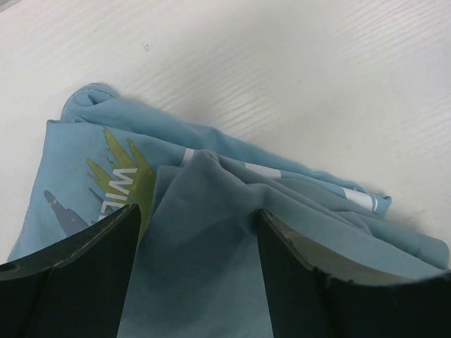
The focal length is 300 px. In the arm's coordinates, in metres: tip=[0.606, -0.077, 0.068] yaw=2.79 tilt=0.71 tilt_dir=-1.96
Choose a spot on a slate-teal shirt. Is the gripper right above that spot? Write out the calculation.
Slate-teal shirt: pixel (201, 298)
Going straight down, the gripper lands at: (196, 213)
Offset right in the image ≈ 0.002 m
Offset up in the image ≈ -0.047 m
Image right, in the arm's axes = (cos(yaw), sin(yaw)) = (cos(2.79), sin(2.79)) = (-0.939, 0.344)
Image up, in the arm's axes = (-sin(yaw), cos(yaw)) = (-0.344, -0.939)
Move = offset right × image right + offset up × image up = 0.002 × (-0.939, 0.344) + (-0.047) × (-0.344, -0.939) = (0.014, 0.045) m
New position = tip + move = (0.606, -0.077) + (0.014, 0.045) = (0.620, -0.032) m
Distance to move = √(0.014² + 0.045²) = 0.047 m
Lined up (within 0.02 m)? 0.047 ≥ 0.02, so no
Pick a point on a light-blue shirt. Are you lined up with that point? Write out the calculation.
Light-blue shirt: pixel (72, 146)
Going straight down, the gripper lands at: (196, 213)
Offset right in the image ≈ -0.072 m
Offset up in the image ≈ 0.032 m
Image right, in the arm's axes = (cos(yaw), sin(yaw)) = (cos(2.79), sin(2.79)) = (-0.939, 0.344)
Image up, in the arm's axes = (-sin(yaw), cos(yaw)) = (-0.344, -0.939)
Move = offset right × image right + offset up × image up = -0.072 × (-0.939, 0.344) + 0.032 × (-0.344, -0.939) = (0.057, -0.055) m
New position = tip + move = (0.606, -0.077) + (0.057, -0.055) = (0.663, -0.132) m
Distance to move = √(0.057² + (-0.055)²) = 0.079 m
Lined up (within 0.02 m)? 0.079 ≥ 0.02, so no
